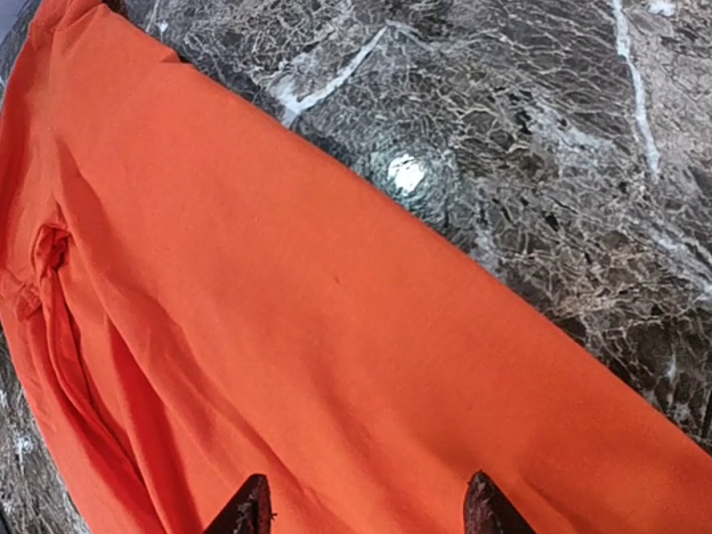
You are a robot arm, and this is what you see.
Input: Say how much deeper point <180, 485> sits than point <350, 260>. Reply in plain English.
Output: About 0.9 inches further away.
Input: How far away does point <413, 421> sit from the point where this was shot? Reply in plain English.
Output: It's 4.9 inches away.
Input: Measure how far point <586, 416> and point <217, 4> are from each other. Reply in plain English.
Output: Around 9.2 inches, point to point.
Input: What depth would a depth sensor at the camera report for point <489, 485>? Reply in plain English.
Output: Its depth is about 3.3 inches.
